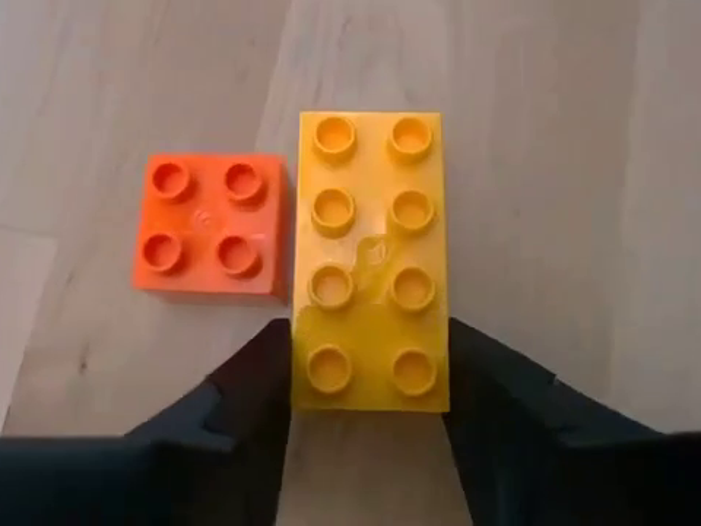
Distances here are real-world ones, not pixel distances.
- What's the as-the-crow-flies distance from the point at 165,126 to the point at 13,174? Round it. Reply in plain English.
- My estimate is 0.04m.
- Estimate the distance from the camera to the point at 165,126. Round it. Reply in plain English.
- About 0.12m from the camera.
- what is distance between the point at 539,130 and the point at 251,314
Round it. Reply in plain English.
- Somewhere around 0.09m.
- I'd like the distance from the camera to the point at 484,76. Round it. Reply in plain English.
- Roughly 0.13m from the viewpoint.
